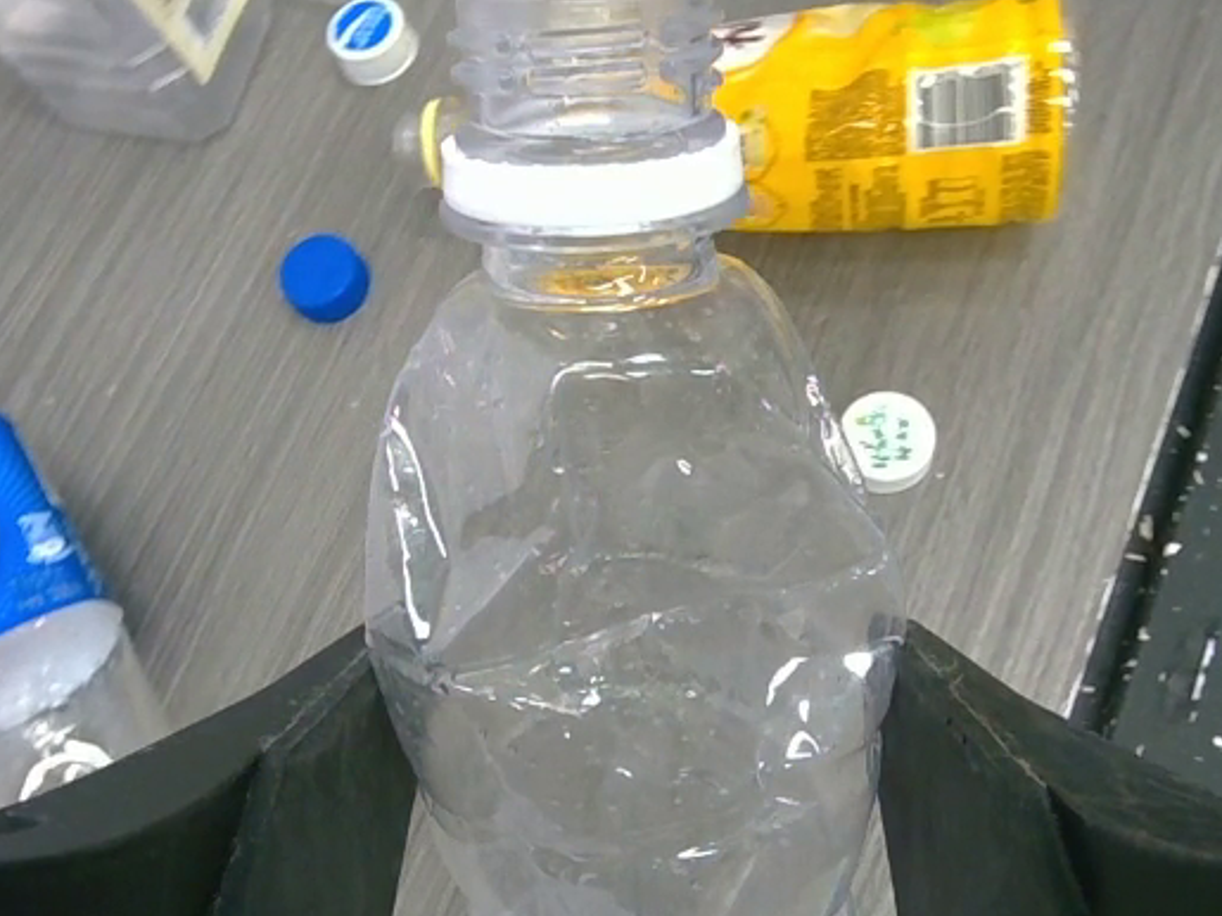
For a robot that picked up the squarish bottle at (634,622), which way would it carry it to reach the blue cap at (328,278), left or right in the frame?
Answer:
Left
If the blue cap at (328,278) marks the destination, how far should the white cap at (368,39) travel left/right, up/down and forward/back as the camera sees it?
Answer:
0.2 inches left, 3.8 inches down, 1.1 inches back
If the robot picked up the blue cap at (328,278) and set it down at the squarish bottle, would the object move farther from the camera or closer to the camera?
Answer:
Closer
